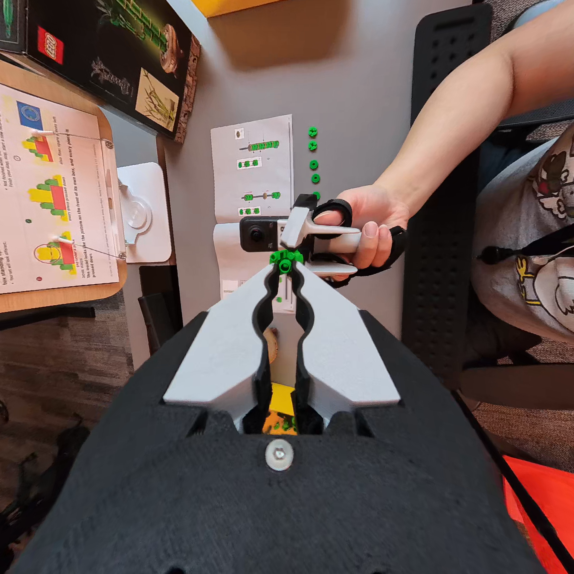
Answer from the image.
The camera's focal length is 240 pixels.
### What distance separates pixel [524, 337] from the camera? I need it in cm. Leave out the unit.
51.3

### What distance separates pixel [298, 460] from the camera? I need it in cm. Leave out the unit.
4.9

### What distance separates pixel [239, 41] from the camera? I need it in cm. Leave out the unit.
46.0

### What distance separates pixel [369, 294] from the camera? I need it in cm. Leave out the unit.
46.8

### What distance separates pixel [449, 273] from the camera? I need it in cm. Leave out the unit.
40.6

